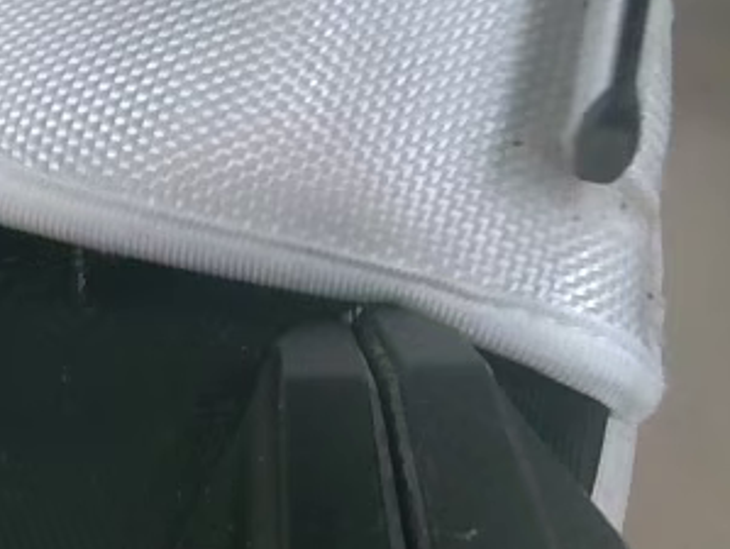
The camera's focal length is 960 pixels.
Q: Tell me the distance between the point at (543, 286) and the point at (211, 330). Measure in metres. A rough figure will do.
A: Roughly 0.03 m in a straight line.
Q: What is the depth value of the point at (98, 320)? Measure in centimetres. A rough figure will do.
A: Around 10 cm.
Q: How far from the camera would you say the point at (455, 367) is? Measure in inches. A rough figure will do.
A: Its depth is about 3 in.
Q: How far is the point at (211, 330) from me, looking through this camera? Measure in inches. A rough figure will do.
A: Around 4 in.
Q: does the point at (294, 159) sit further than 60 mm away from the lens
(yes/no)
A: Yes.
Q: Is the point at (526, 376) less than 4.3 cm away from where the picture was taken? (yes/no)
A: No.
